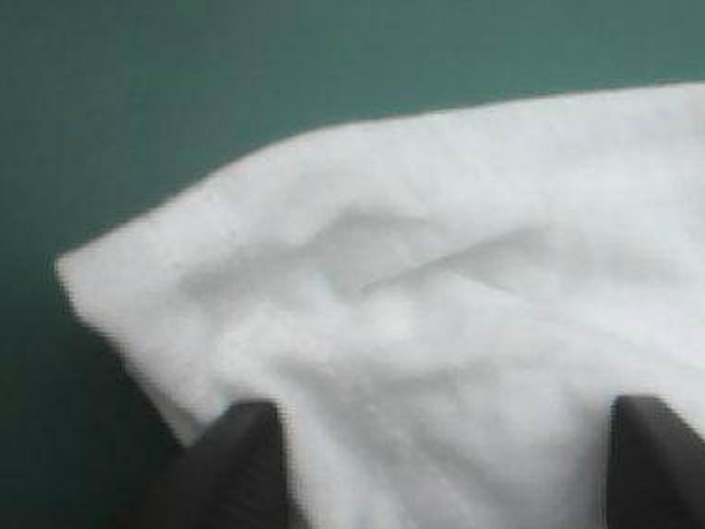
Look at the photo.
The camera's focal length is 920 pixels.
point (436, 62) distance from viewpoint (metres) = 0.15
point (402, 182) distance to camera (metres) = 0.14
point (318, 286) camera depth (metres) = 0.13
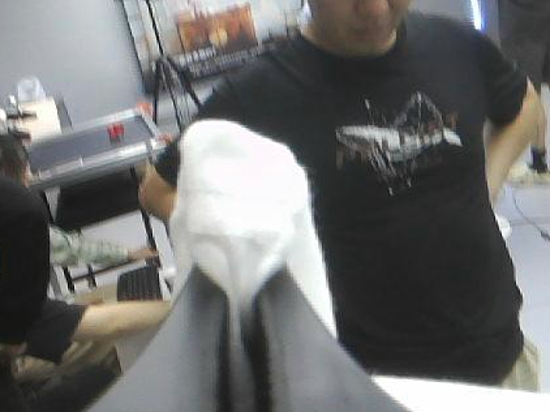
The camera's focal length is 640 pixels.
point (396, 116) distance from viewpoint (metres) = 0.76
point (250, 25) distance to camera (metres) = 5.00
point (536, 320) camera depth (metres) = 2.42
